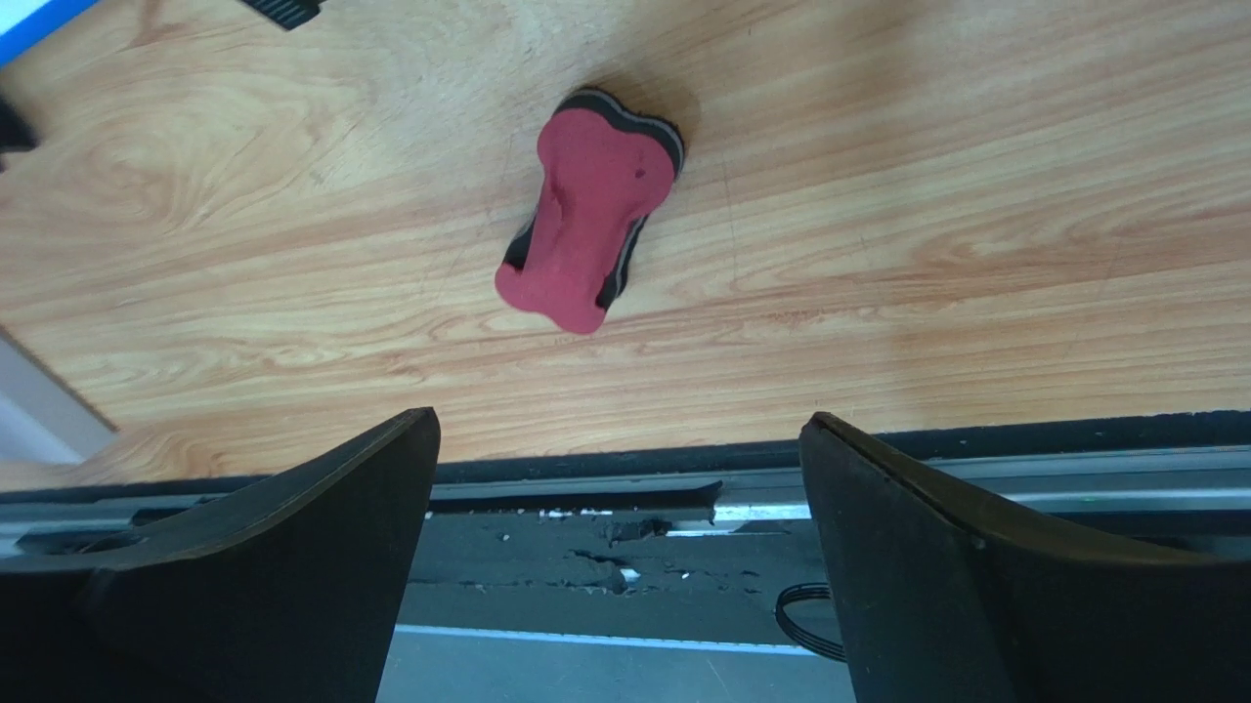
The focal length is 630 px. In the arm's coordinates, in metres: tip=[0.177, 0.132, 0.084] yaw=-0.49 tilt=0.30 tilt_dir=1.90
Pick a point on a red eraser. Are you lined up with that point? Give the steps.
Red eraser: at (610, 149)
Spot straight below the gripper: (666, 261)
Offset right in the picture ~ -0.012 m
Offset up in the picture ~ 0.044 m
Picture right, in the arm's axes = (cos(yaw), sin(yaw)) = (cos(-0.49), sin(-0.49)) = (0.882, -0.471)
Picture up, in the arm's axes = (-sin(yaw), cos(yaw)) = (0.471, 0.882)
Move = offset right * picture right + offset up * picture up = -0.012 * (0.882, -0.471) + 0.044 * (0.471, 0.882) = (0.010, 0.044) m
Target = tip + move = (0.177, 0.132) + (0.010, 0.044) = (0.187, 0.176) m
Distance to move = sqrt(0.010**2 + 0.044**2) = 0.045 m
Lined up (within 0.02 m)? 0.045 >= 0.02, so no
